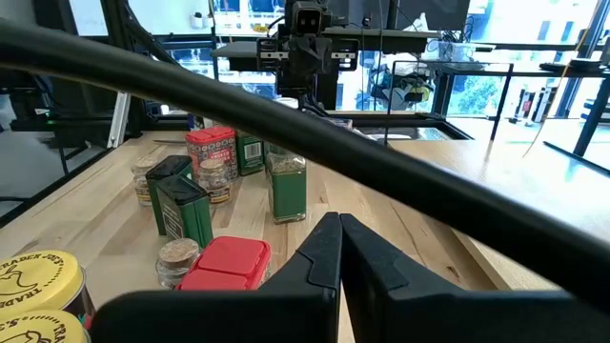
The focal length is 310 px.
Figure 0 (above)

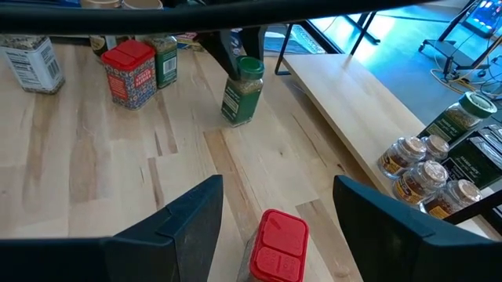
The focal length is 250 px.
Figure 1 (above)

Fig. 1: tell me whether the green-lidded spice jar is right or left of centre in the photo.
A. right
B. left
A.
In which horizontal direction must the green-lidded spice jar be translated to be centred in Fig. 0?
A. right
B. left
A.
